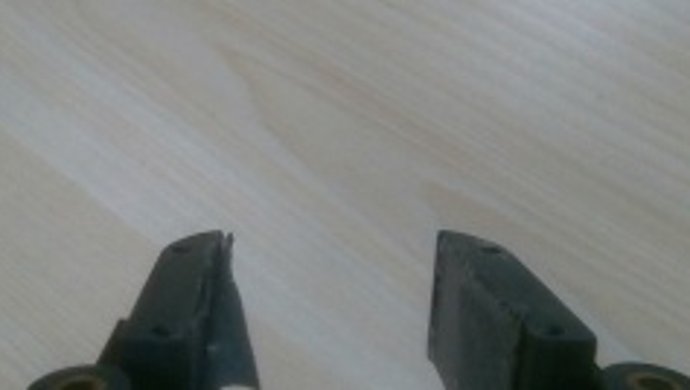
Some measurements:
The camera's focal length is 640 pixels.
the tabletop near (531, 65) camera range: 231 mm
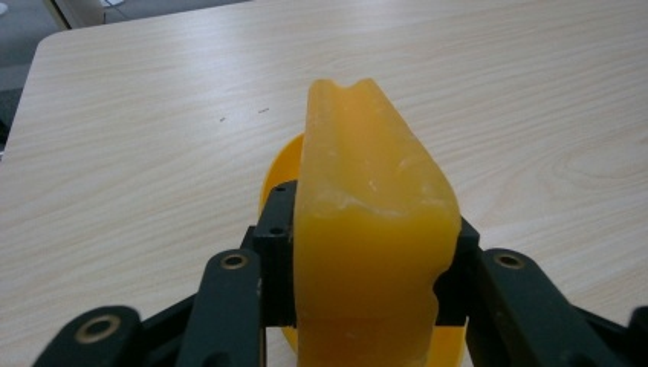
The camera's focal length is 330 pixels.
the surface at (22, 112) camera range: 259 mm
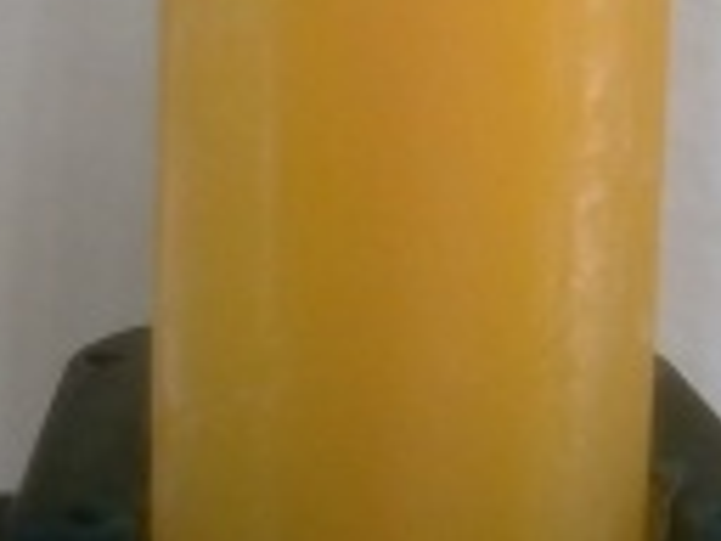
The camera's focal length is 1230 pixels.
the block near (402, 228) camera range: 72 mm
